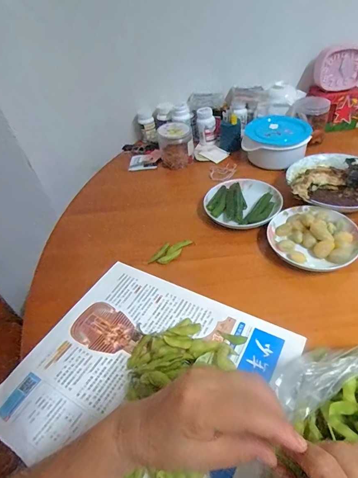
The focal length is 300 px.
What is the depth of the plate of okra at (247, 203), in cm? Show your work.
Endpoints: (202, 203), (283, 203)
True size ≈ 16.8 cm
Apparent size = 283 − 202 = 81 px
Depth = focal length × true size / apparent size = 300 × 16.8 / 81 = 62.2 cm
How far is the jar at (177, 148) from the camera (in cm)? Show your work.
Endpoints: (175, 122), (175, 169)
True size ≈ 12.2 cm
Apparent size = 169 − 122 = 47 px
Depth = focal length × true size / apparent size = 300 × 12.2 / 47 = 77.9 cm
